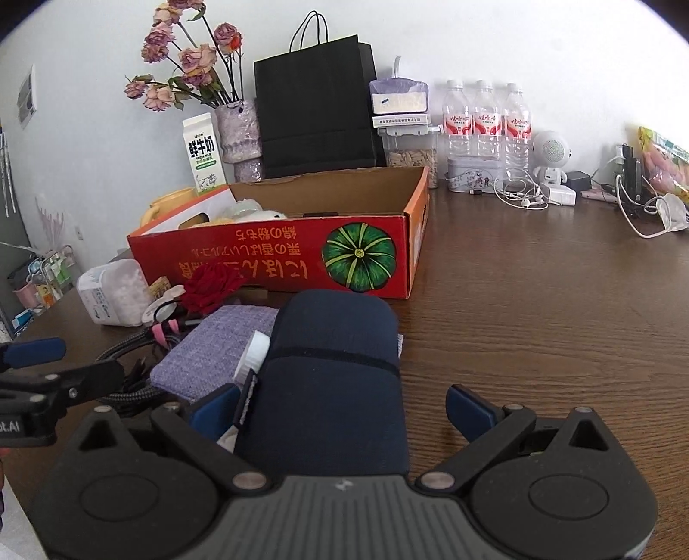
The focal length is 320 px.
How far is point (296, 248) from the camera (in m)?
0.255
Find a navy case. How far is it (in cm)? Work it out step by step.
Position in the image: (332, 371)
Opposite edges: (256, 382), (401, 382)
Size in pixels = 401 − 256 = 145 px
Actual size ≈ 6.8 cm
Distance = focal length × actual size / size in pixels = 320 × 6.8 / 145 = 15.0 cm
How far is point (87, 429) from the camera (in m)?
0.060
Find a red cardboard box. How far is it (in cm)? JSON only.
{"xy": [276, 259], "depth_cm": 26.7}
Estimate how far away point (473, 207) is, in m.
0.448
